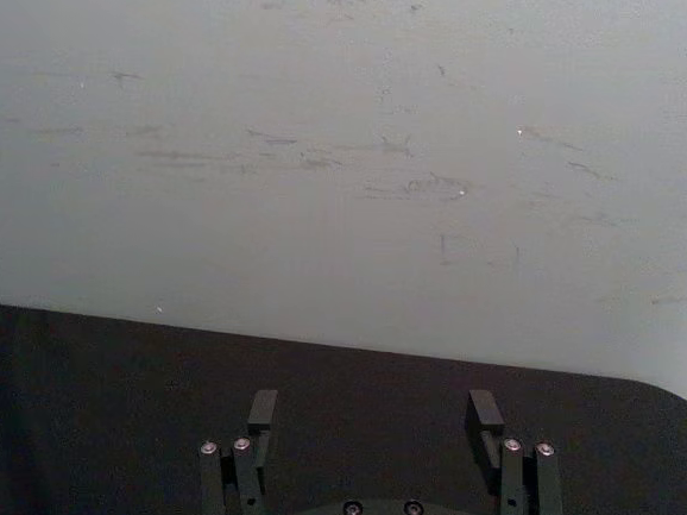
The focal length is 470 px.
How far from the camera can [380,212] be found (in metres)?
0.389

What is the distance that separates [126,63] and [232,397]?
0.271m

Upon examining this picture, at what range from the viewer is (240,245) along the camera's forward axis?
16.28 inches

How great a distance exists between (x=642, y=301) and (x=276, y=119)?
343 millimetres

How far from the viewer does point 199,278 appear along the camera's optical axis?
16.93 inches

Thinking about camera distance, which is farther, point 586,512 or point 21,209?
point 21,209

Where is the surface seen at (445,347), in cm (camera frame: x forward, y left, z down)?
(43.2, -9.4, 8.4)

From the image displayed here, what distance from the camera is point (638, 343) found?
16.14 inches

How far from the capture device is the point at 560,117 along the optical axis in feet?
1.131

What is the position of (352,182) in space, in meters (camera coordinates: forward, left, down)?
(0.382, -0.007, -0.061)

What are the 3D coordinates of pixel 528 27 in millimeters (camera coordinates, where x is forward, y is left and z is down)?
(325, -130, -162)

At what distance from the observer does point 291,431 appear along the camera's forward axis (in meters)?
0.328

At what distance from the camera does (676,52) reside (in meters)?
0.320

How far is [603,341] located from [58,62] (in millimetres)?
514

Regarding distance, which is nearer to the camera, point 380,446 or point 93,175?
point 380,446

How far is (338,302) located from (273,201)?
10.7 centimetres

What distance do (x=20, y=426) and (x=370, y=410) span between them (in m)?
0.238

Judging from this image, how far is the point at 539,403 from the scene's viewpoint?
372 mm

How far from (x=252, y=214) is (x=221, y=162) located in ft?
0.163

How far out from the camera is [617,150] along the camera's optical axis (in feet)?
1.145

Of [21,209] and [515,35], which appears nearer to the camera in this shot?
[515,35]
